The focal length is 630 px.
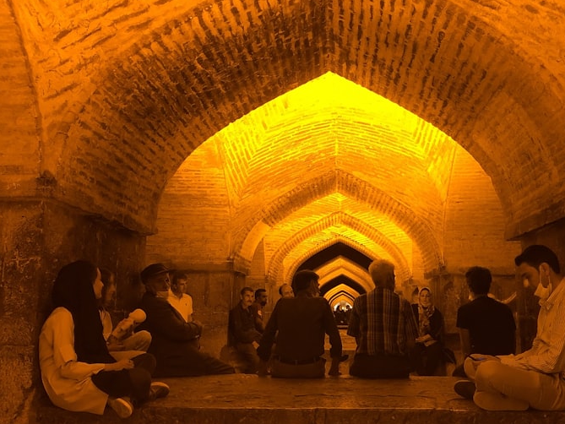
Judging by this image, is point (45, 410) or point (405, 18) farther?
point (405, 18)

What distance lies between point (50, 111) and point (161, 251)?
18.0 feet

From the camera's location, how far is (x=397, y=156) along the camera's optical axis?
356 inches

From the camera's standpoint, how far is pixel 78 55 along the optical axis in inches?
150

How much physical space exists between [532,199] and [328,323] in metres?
1.74

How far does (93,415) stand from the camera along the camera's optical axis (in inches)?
137

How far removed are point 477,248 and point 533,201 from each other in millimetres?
4709

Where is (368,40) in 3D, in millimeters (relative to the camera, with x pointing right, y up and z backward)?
(660, 1305, -4778)

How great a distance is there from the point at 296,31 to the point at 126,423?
297cm

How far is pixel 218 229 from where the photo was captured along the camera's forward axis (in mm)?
9114

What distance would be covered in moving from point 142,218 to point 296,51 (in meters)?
1.79

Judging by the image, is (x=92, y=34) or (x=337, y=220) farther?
(x=337, y=220)

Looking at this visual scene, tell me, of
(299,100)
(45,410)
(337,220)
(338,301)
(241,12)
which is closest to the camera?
(45,410)

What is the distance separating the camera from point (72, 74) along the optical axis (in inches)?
150

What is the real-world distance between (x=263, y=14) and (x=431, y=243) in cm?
596

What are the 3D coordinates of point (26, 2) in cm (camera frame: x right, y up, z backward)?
(-135, 111, -345)

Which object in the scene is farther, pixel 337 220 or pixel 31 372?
pixel 337 220

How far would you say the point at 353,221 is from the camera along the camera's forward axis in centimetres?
1312

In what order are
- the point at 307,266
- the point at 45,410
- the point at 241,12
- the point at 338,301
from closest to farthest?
the point at 45,410 < the point at 241,12 < the point at 307,266 < the point at 338,301

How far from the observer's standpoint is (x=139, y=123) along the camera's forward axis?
4465 mm

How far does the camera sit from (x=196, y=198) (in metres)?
8.92

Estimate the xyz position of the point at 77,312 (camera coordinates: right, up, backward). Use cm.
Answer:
(-110, -54, -346)

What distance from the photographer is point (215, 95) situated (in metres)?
4.90
